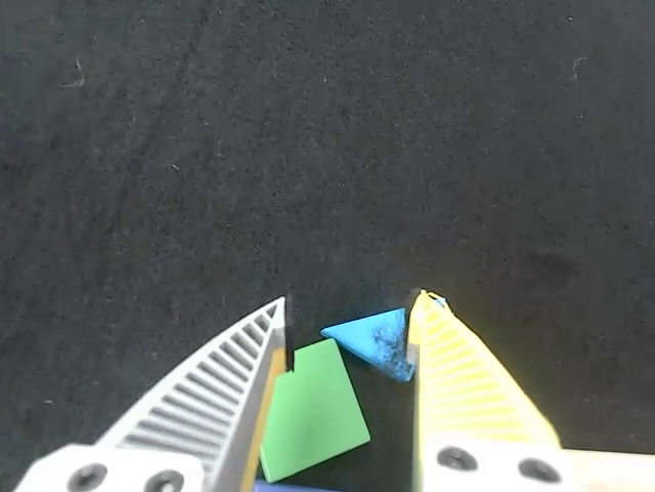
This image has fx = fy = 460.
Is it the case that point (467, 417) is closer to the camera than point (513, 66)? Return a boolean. True
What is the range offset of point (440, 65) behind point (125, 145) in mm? Roughly 35 mm farther from the camera.
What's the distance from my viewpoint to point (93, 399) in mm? Its depth is about 149 mm.
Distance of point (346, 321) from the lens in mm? Estimated at 171 mm.
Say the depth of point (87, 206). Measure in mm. Close to 171 mm.
